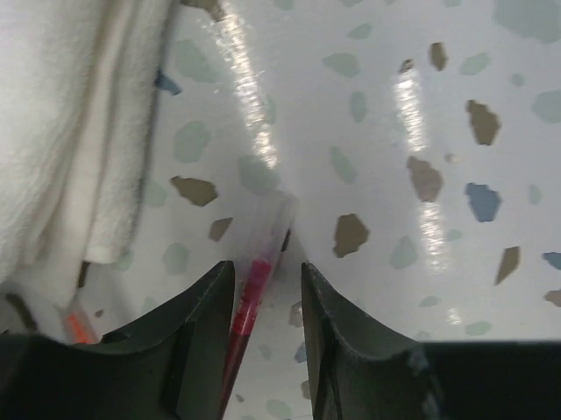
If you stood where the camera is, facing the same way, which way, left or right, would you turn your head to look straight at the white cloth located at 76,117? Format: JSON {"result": "left"}
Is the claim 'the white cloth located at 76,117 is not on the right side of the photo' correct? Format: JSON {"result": "yes"}
